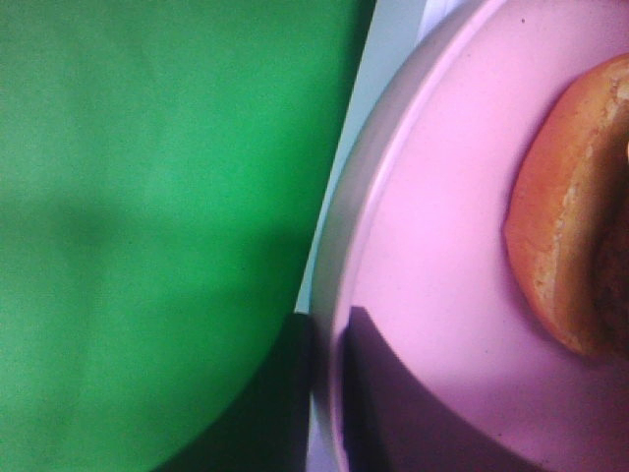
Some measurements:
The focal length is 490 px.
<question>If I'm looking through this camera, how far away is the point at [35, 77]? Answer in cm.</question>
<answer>13.6</answer>
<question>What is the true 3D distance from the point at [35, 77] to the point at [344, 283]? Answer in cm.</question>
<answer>10.5</answer>
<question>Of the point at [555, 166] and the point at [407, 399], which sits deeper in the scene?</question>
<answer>point at [555, 166]</answer>
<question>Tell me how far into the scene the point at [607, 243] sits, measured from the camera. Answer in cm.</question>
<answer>14.6</answer>
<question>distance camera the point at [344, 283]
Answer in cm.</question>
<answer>9.8</answer>
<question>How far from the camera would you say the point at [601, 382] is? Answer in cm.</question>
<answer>17.9</answer>
